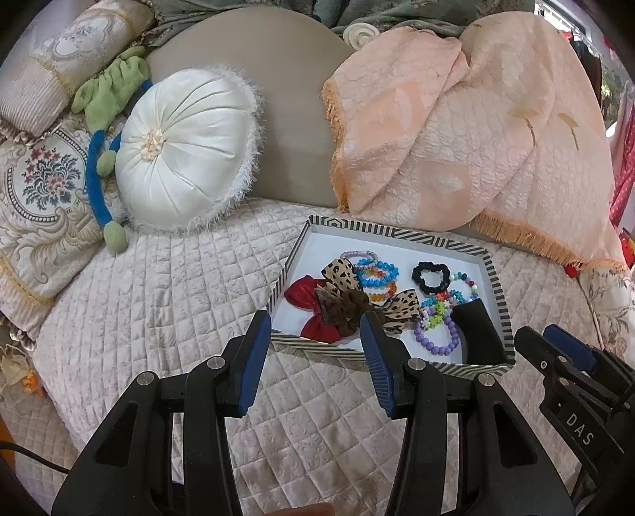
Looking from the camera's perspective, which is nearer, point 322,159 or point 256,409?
point 256,409

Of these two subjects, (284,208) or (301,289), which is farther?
(284,208)

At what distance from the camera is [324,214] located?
50.6 centimetres

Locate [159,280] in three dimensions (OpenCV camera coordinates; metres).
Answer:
(-0.262, 0.034, 0.355)

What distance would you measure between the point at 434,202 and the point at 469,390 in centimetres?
41.8

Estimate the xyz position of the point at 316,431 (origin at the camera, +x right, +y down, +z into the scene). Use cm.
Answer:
(0.2, 17.5, 20.7)

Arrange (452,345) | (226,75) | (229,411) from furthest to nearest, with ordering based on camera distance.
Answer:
(226,75) > (452,345) > (229,411)

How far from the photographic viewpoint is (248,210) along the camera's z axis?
0.514 m

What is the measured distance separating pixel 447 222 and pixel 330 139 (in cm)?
28.4

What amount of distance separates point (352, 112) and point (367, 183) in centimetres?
14.1

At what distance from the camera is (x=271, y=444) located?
0.194 m

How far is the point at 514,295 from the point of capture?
0.326 metres

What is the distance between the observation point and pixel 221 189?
412mm

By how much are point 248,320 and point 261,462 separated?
7.27 inches

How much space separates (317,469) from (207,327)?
0.735 ft

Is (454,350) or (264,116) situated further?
(264,116)

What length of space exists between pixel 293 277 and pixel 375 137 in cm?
27.1

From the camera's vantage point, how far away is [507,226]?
0.377 m

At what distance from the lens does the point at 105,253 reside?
410 mm

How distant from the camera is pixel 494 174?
333 mm

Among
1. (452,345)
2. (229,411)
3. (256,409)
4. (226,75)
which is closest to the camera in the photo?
(229,411)

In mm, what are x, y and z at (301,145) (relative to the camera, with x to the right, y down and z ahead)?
(-28, -242, 477)

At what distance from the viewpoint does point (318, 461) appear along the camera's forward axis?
18.1 cm
